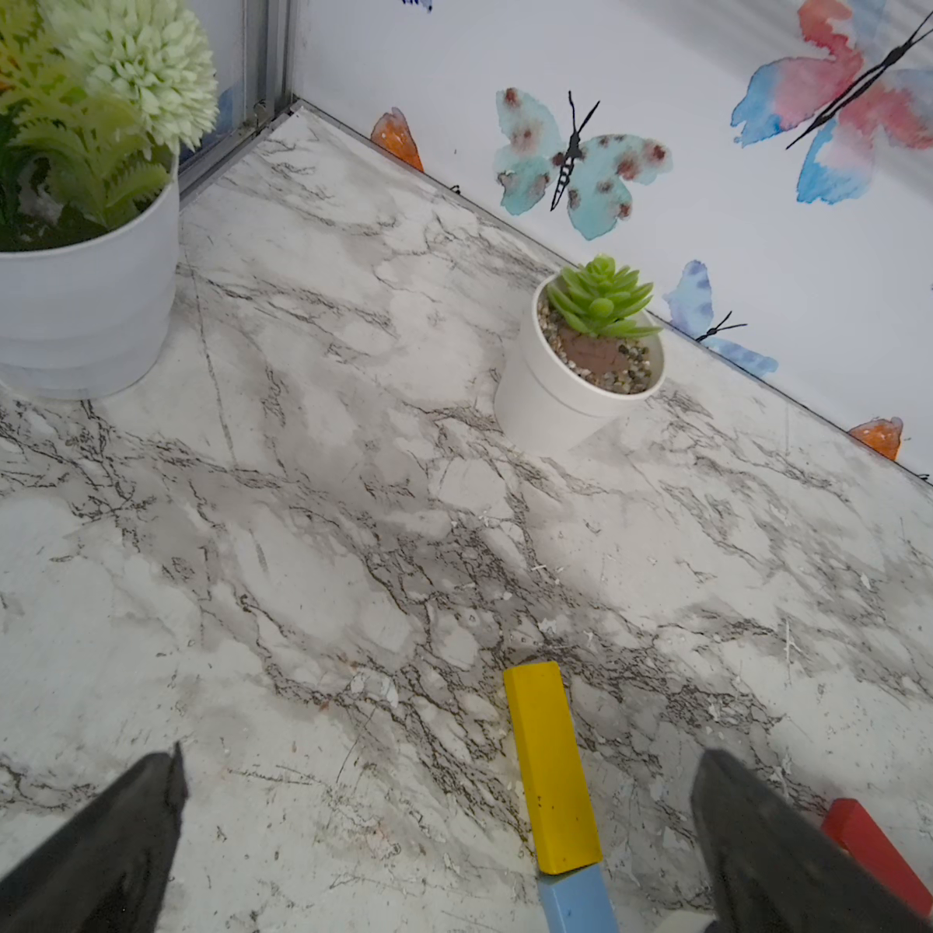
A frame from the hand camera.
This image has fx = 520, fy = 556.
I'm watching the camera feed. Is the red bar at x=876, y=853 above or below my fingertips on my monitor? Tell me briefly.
In the image, the red bar at x=876, y=853 is below the fingertips.
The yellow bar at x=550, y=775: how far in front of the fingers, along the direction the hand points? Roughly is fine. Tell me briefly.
Something like 112 mm.
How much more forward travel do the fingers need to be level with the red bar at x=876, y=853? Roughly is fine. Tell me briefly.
Something like 115 mm.
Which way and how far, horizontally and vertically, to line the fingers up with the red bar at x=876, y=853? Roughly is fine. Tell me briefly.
Roughly 262 mm right and 233 mm down.
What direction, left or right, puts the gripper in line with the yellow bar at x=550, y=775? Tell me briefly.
Right, as far as I can tell.
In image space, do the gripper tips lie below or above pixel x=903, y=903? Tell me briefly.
In the frame, the gripper tips are above pixel x=903, y=903.
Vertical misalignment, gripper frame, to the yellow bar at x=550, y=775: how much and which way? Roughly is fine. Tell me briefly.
162 mm down in the wrist view.
